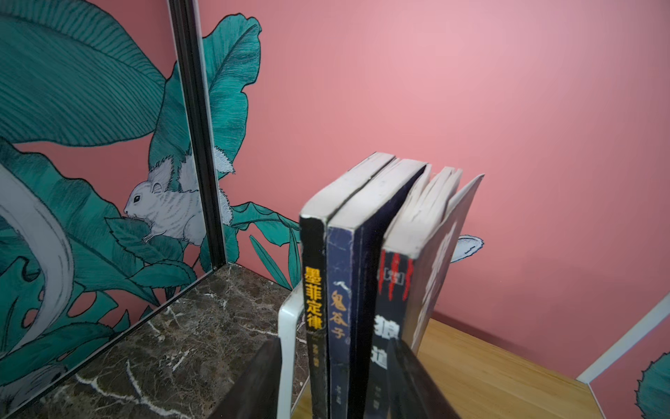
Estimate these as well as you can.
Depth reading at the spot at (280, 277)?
Approximately 63.8 centimeters

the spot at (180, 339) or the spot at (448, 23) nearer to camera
The spot at (448, 23)

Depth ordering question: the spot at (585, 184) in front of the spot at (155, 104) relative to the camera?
Yes

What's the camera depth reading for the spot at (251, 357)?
Approximately 46.8 centimeters

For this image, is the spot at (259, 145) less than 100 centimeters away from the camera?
Yes

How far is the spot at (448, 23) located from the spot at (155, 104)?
Approximately 53.1 centimeters

